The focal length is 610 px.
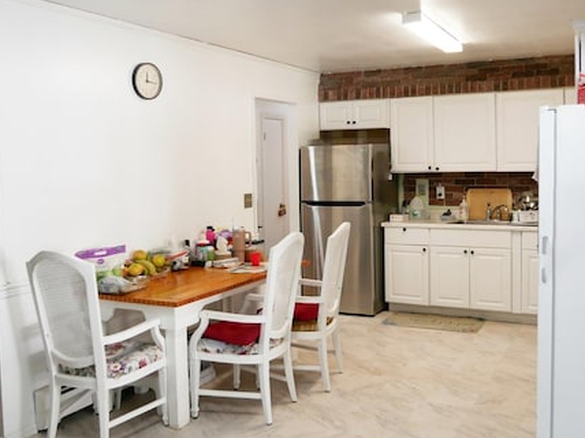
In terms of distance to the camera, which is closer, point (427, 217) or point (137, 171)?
point (137, 171)

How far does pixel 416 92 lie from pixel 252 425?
3.61 meters

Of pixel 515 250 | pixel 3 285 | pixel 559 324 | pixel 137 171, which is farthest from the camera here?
pixel 515 250

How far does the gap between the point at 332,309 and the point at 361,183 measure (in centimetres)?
195

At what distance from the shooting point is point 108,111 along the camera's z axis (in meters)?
3.75

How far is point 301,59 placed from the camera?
5.31 metres

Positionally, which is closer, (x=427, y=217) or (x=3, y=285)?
(x=3, y=285)

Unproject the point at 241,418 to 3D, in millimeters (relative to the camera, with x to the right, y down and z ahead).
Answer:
(-283, 1112, 3506)

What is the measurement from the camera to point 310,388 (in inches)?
154

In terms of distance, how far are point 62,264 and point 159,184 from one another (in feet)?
4.12

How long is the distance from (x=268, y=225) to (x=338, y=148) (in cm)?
99

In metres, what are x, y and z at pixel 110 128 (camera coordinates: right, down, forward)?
(-1.11, -0.55, 3.77)

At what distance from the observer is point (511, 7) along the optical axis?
3.52m

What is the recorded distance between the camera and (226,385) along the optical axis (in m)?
4.04

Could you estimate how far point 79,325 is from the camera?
3.09m

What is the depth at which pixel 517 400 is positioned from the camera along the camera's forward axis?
361cm

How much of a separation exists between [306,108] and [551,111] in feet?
12.6

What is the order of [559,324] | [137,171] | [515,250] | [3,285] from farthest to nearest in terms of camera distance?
[515,250] → [137,171] → [3,285] → [559,324]

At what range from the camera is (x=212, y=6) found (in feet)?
11.3

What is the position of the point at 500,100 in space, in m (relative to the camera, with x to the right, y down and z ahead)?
(1.89, -1.08, 5.41)

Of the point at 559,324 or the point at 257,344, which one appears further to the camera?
the point at 257,344

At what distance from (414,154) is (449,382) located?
2.53m

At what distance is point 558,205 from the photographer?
2.29m
